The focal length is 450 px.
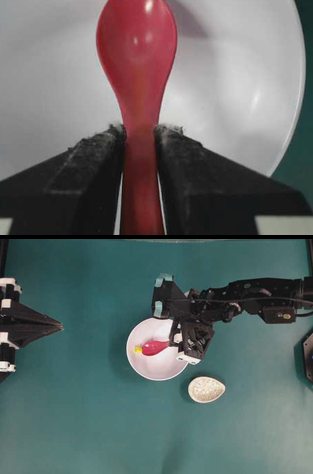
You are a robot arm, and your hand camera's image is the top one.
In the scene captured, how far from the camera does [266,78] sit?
0.644 feet

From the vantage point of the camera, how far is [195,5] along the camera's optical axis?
0.226 meters

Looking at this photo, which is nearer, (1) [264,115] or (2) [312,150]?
(1) [264,115]

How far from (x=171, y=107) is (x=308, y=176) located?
0.272 ft

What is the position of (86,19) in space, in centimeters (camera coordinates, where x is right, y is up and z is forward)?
(-3.7, 5.1, 23.5)

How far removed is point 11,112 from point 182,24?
0.320 ft

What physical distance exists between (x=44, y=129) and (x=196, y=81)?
0.082 meters

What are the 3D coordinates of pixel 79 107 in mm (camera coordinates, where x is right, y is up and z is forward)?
(-42, 5, 241)

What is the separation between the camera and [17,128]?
0.219 meters

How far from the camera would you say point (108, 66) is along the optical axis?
184 millimetres

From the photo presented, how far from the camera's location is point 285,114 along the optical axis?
0.595ft

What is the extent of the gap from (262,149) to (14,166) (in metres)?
0.115

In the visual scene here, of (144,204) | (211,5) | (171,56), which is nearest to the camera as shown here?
(144,204)

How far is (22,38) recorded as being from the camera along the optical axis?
219 mm

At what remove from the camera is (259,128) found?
0.644 ft

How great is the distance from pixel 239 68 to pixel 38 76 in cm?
10.2

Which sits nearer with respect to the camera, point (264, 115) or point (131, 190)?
point (131, 190)

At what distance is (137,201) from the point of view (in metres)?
0.150

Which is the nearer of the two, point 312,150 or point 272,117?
point 272,117

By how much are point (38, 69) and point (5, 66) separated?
18mm

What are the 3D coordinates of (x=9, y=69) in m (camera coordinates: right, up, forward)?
(-0.072, 0.024, 0.217)

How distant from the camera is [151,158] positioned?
160 millimetres

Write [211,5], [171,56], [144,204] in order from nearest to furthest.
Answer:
[144,204] < [171,56] < [211,5]
